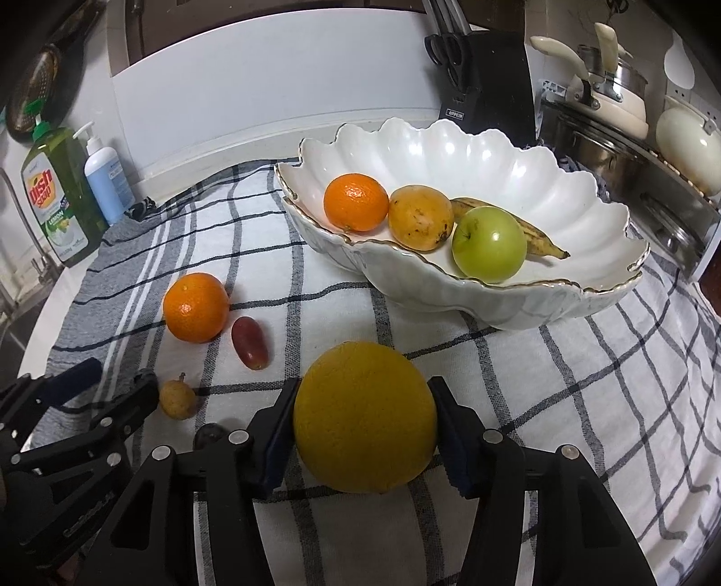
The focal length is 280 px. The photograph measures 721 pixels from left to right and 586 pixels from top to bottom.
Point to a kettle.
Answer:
[604, 104]

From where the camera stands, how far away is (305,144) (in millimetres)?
204

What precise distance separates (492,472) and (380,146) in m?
0.30

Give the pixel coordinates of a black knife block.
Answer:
(484, 76)

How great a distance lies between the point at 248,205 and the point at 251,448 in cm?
27.7

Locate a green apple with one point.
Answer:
[488,243]

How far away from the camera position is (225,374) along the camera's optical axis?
144 millimetres

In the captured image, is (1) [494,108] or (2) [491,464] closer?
(2) [491,464]

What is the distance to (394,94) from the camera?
34.9 cm

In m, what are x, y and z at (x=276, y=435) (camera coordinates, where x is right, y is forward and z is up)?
(-0.027, 0.076, -0.038)

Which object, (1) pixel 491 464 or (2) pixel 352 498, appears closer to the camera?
(1) pixel 491 464

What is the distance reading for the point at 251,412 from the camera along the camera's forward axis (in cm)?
13.0

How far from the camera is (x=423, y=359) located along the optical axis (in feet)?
0.49

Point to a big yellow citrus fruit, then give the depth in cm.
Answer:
(365, 415), 7.9 cm

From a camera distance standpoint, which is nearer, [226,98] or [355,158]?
[355,158]

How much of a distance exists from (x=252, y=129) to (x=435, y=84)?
307mm

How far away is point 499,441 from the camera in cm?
6.8

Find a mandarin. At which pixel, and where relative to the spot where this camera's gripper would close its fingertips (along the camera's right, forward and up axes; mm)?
(355, 203), offset (-7, 51, 109)

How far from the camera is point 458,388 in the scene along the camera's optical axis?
0.14 metres

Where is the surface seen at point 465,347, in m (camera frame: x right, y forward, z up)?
(0.058, 0.152, -0.021)

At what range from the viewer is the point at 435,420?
0.09 m

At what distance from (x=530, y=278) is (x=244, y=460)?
19.9 centimetres

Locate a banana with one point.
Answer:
[536, 237]
